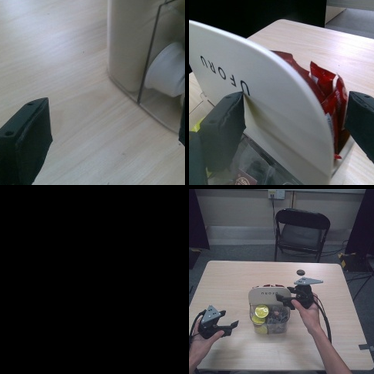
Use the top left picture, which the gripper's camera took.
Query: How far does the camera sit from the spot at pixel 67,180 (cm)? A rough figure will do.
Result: 18cm
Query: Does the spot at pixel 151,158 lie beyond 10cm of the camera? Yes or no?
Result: yes
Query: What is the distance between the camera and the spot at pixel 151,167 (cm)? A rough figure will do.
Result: 18cm
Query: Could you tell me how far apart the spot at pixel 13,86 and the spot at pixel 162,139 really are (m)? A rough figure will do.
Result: 0.19m
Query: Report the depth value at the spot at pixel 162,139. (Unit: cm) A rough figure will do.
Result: 20cm
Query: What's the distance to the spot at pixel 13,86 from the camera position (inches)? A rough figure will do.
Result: 10in
